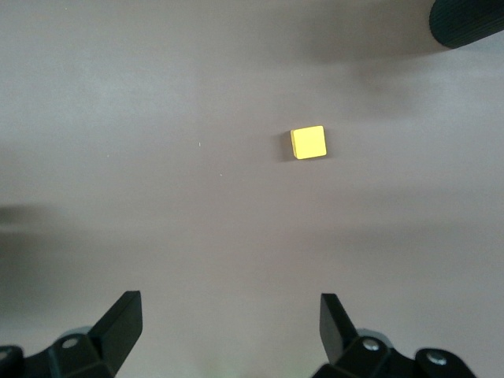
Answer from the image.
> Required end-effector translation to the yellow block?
Right: 105 millimeters; up: 103 millimeters; forward: 355 millimeters.
